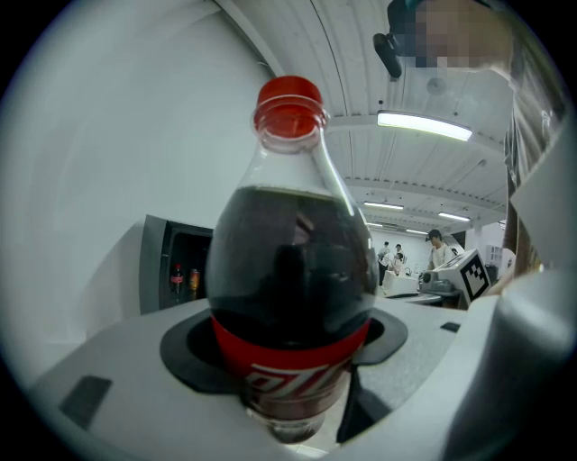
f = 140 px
- please estimate depth for the spot at column 361, row 149
Round it.
- 2.1 metres
- Guess how far the spot at column 343, row 158 is from the lens. Round it.
- 2.5 metres
- Who's farther from the camera here, the spot at column 192, row 266 or the spot at column 343, row 108?
- the spot at column 343, row 108
- Could you estimate how far the spot at column 405, row 157 is from the camera? Round it.
- 1.9 metres
- distance from camera to the spot at column 248, row 119? Round it.
- 1.0 metres
- How far does the spot at column 343, row 158 sit from the spot at column 361, row 149? Round it.
- 0.5 metres
- What's the as-the-crow-flies distance from the spot at column 343, row 108 to the spot at column 192, row 266? Round it.
- 2.4 metres
- What depth would a depth sensor at the camera report for the spot at column 206, row 159? Round it.
- 0.8 metres
